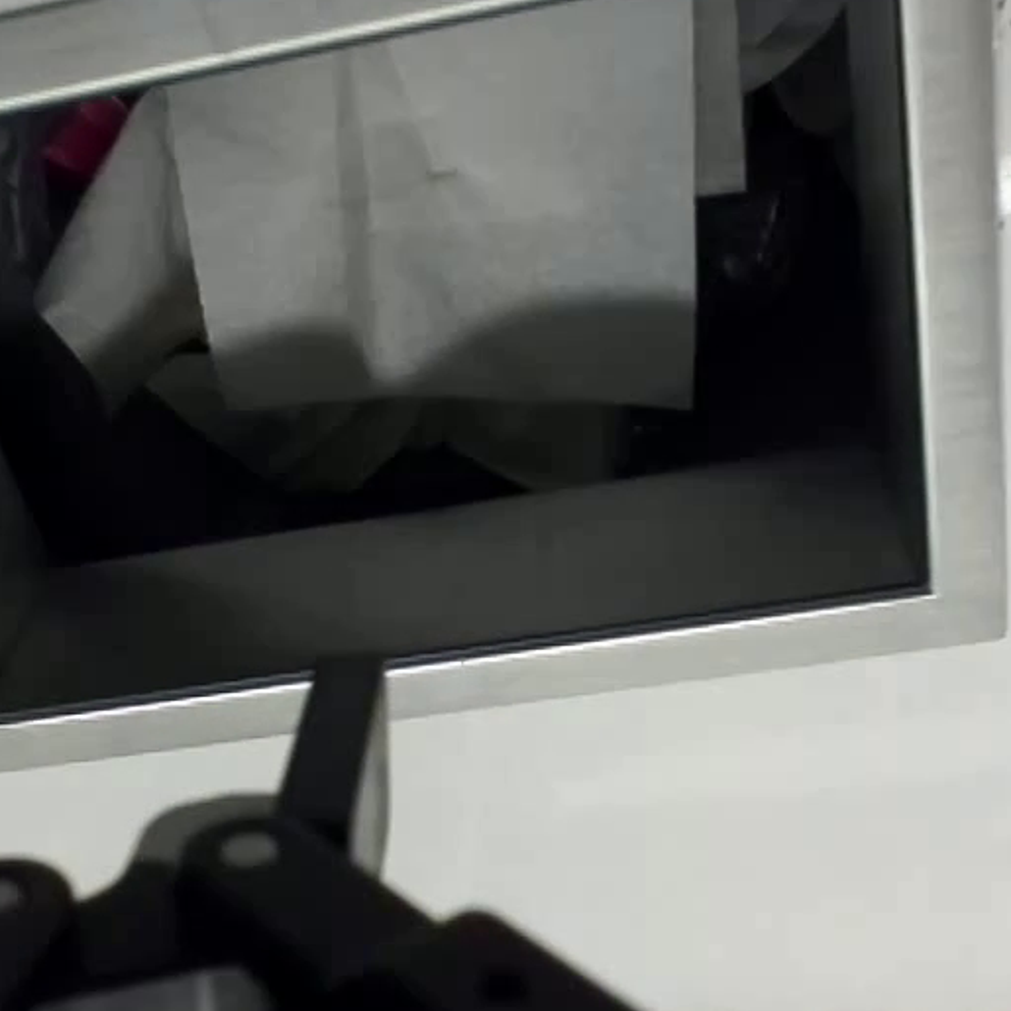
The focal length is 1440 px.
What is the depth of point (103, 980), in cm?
10.9
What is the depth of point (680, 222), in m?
0.416
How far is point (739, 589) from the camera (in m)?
0.364
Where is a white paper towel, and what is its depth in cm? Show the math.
Position in the image: (440, 175)
Opposite edges: (181, 196), (694, 194)
Span in pixels = sqrt((694 - 181)^2 + (196 - 194)^2) = 513 px
Actual span: about 14.8 cm
Depth = focal length * actual span / span in pixels = 1440 * 14.8 / 513 = 41.5 cm
